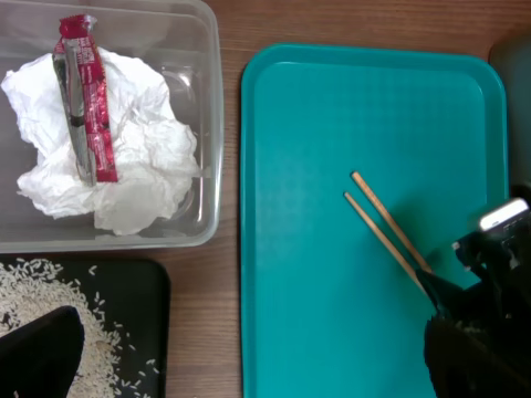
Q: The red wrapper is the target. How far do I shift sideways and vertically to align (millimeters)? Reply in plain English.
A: Getting the TCP in line with the red wrapper takes 126 mm to the left and 72 mm up.
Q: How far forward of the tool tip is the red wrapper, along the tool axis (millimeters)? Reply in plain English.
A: The approach depth from the fingertips to the red wrapper is about 209 mm.
